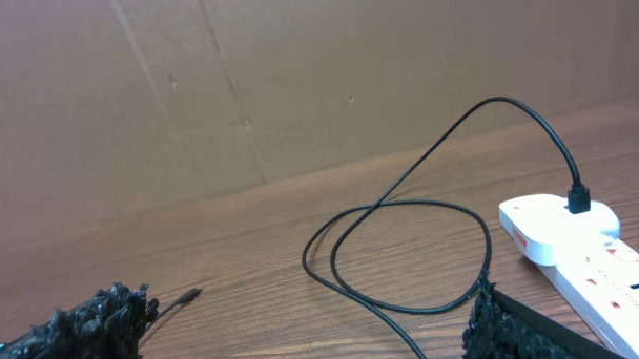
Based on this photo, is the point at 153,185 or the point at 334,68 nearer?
the point at 334,68

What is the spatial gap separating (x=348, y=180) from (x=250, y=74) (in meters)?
0.246

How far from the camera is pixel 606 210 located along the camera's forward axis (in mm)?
276

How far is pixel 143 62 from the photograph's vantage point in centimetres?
57.7

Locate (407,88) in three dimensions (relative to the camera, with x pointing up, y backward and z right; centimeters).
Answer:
(15.3, -57.9, 14.8)

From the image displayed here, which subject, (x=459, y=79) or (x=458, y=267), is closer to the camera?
(x=458, y=267)

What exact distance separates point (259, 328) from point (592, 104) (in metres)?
0.636

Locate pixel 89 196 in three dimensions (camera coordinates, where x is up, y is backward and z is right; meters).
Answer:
(-0.036, -0.691, -0.478)

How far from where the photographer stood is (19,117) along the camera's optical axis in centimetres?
62.4

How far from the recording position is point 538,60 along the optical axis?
55.5 centimetres

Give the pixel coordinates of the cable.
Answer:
[402, 309]

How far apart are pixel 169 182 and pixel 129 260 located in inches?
7.35

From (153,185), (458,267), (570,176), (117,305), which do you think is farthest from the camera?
(153,185)

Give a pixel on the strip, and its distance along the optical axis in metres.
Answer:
(581,254), 0.276 metres

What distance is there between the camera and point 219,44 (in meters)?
0.561

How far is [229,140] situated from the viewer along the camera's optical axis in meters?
0.630

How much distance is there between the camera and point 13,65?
23.04 inches

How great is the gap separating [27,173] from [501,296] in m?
0.872

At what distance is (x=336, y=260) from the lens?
15.70 inches
